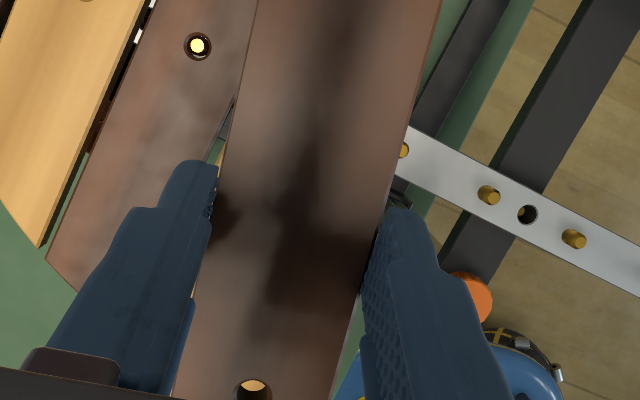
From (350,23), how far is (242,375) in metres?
0.102

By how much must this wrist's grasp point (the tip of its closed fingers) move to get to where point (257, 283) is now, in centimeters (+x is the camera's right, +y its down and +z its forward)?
(-1.0, 1.5, 0.0)

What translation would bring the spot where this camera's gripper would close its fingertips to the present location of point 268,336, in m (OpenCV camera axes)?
(-0.007, 0.031, 0.004)

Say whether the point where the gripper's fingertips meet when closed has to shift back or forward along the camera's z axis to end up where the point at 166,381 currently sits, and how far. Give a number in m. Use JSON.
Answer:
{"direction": "back", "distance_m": 0.046}

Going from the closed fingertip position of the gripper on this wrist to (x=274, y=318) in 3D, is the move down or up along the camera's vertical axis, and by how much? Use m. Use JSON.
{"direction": "down", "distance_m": 0.025}

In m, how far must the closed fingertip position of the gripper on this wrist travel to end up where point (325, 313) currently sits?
0.026

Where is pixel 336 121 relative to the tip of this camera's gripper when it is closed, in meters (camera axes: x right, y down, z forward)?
(0.012, -0.029, -0.008)

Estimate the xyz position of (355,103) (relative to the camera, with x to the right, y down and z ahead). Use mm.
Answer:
(9, -25, 145)

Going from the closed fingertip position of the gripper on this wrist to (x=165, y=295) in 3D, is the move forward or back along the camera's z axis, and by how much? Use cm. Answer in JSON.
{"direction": "back", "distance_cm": 5.9}

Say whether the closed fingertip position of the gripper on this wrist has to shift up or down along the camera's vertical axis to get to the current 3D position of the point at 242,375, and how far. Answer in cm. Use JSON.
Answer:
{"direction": "down", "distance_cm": 4.2}

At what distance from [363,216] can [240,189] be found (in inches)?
1.35

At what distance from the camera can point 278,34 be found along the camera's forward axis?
140mm

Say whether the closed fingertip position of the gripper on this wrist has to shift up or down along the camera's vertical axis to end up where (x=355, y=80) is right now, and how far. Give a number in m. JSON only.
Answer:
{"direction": "up", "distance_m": 0.039}

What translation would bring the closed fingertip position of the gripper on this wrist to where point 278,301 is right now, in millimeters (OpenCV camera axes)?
(-4, 20, 2)

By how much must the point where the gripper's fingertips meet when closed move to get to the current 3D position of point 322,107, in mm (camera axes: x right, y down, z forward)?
(8, -32, -9)

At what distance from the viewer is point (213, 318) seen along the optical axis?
0.508 ft

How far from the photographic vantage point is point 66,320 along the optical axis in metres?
0.083

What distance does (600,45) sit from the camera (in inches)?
11.08

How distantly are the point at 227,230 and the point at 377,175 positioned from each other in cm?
4.3

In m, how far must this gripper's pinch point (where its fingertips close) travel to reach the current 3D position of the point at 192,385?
0.054
